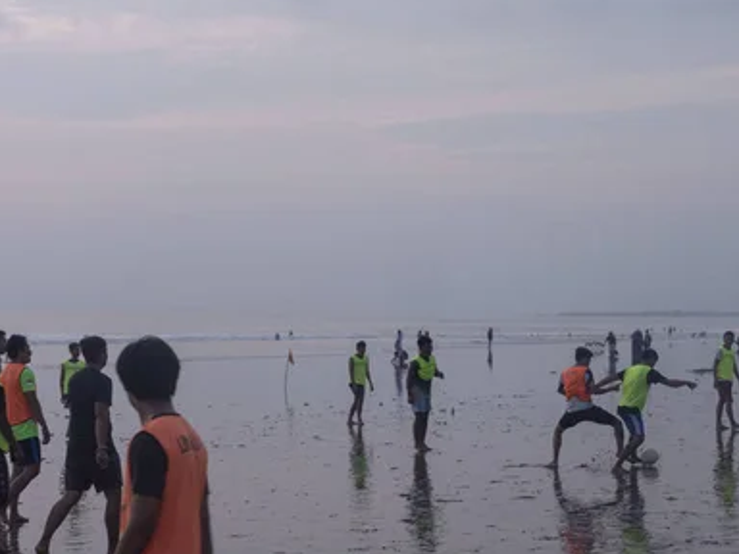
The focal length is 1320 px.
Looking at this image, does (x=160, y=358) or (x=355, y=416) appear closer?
(x=160, y=358)

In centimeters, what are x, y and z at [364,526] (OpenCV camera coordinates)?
(-5, 264, 1401)

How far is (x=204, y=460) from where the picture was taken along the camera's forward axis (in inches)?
227

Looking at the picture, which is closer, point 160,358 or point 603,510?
point 160,358

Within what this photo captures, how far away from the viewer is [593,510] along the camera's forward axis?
48.0ft

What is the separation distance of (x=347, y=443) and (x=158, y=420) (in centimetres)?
1845

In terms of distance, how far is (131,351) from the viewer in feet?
18.9

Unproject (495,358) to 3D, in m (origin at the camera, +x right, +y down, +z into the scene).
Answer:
(6.34, 4.12, 66.15)

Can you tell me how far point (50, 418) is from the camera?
103 ft

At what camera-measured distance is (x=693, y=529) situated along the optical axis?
13107 millimetres

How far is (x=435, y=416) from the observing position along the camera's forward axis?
30061mm

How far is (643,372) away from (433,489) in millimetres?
3477

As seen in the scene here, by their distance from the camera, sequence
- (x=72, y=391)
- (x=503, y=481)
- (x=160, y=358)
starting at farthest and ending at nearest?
1. (x=503, y=481)
2. (x=72, y=391)
3. (x=160, y=358)

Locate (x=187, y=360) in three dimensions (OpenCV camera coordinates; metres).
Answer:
(-9.12, 4.22, 67.05)

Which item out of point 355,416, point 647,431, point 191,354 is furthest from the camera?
point 191,354

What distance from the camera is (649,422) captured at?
90.1 feet

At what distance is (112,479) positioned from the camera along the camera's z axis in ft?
38.4

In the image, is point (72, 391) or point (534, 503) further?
point (534, 503)

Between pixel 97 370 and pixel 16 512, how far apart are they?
3071 mm

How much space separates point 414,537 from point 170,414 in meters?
7.87

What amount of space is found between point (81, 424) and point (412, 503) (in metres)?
5.14

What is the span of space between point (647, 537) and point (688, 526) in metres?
0.86

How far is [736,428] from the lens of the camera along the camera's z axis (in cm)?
2463
